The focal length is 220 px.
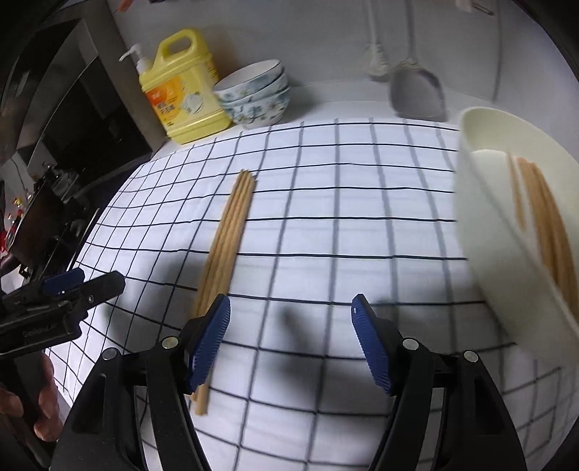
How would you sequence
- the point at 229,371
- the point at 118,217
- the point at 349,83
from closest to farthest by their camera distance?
the point at 229,371, the point at 118,217, the point at 349,83

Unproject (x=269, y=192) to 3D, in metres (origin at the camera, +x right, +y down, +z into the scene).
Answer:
(-0.022, -0.057, 0.230)

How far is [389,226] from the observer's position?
17.7cm

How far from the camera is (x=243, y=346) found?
0.486ft

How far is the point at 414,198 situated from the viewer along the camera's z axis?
18.7cm

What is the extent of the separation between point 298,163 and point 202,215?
125 mm

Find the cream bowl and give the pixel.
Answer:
(485, 225)

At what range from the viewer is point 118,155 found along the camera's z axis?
39.9cm

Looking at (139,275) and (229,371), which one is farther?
(139,275)

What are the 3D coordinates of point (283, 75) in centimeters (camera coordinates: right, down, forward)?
(-1.1, -25.9, 26.4)

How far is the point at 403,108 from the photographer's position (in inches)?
10.31

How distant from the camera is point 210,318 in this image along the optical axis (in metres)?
0.090

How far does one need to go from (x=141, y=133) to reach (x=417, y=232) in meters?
0.523

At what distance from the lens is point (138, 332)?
16.7 cm

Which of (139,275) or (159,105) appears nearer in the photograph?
(139,275)

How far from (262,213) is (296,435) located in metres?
0.192

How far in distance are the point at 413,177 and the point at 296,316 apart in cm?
18.2

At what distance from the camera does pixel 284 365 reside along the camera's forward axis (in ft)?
0.443
